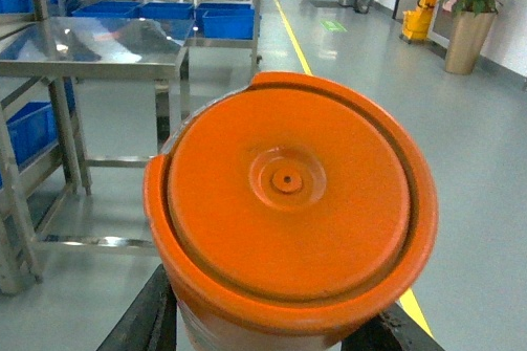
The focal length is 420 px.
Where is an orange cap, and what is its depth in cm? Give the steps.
Location: (291, 205)
Edge pixels: (195, 117), (394, 300)
Apparent size = √((394 - 195)² + (300 - 117)²) = 270 px
True size ≈ 4.1 cm
Depth = focal length · true size / apparent size = 420 · 4.1 / 270 = 6.4 cm
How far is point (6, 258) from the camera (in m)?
1.31
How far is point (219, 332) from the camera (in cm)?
7.3
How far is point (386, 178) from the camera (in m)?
0.07
